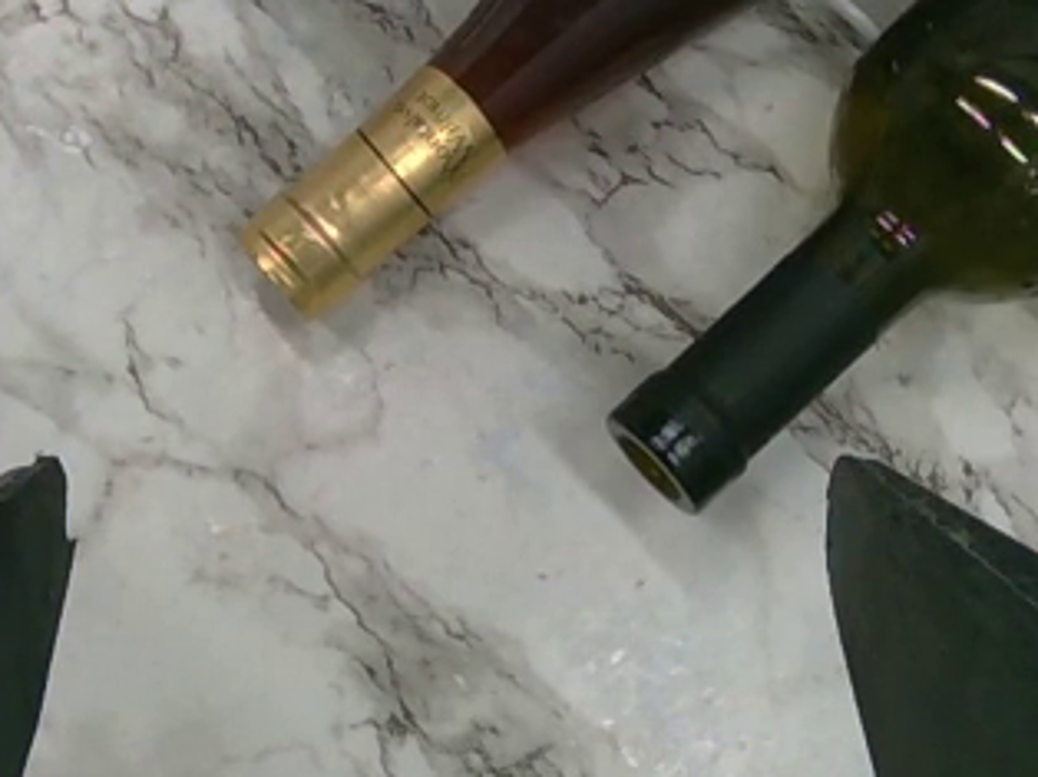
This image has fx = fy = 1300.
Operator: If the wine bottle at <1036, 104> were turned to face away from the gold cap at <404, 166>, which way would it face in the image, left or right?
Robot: right
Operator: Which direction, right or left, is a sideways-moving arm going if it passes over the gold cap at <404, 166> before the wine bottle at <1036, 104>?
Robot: right
